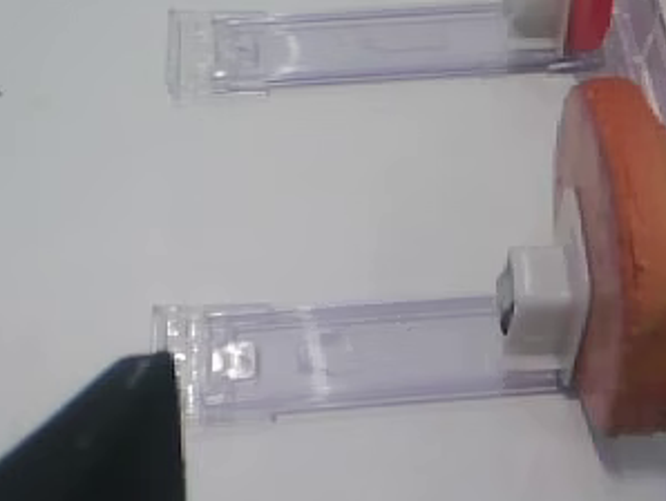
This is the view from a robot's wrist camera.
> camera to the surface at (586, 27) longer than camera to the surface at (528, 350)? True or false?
true
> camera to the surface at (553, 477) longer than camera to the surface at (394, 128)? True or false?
false
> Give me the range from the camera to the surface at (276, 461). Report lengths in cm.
33.8 cm
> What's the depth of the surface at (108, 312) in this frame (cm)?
37.2 cm
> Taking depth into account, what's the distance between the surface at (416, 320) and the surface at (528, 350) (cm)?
5.6 cm
